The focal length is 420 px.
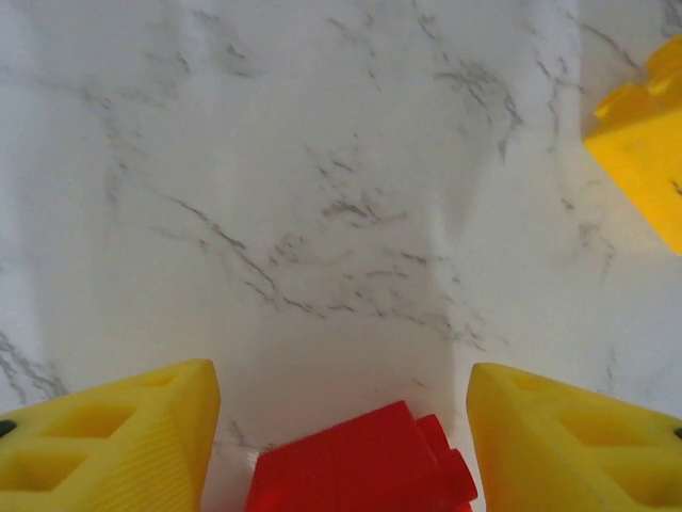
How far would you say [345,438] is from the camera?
9.4cm

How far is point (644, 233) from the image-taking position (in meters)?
0.104

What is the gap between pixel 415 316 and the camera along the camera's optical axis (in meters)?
0.102

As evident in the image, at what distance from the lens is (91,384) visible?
99 millimetres

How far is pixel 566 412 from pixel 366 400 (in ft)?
0.154

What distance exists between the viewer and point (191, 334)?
3.92 inches

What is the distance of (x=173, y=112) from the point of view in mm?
96

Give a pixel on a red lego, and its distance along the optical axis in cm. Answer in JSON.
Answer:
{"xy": [357, 466], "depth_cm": 8.2}

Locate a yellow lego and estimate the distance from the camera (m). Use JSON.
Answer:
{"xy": [645, 139], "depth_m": 0.085}

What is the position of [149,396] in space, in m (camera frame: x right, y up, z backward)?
(-0.034, -0.025, -0.074)

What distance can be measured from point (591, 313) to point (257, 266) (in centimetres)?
8.4

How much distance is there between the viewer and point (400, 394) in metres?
0.103

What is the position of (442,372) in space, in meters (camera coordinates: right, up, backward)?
(0.026, -0.029, -0.103)

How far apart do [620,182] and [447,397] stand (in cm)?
6.8

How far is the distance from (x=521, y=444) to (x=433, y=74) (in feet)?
0.265

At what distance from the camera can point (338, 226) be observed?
0.100 m
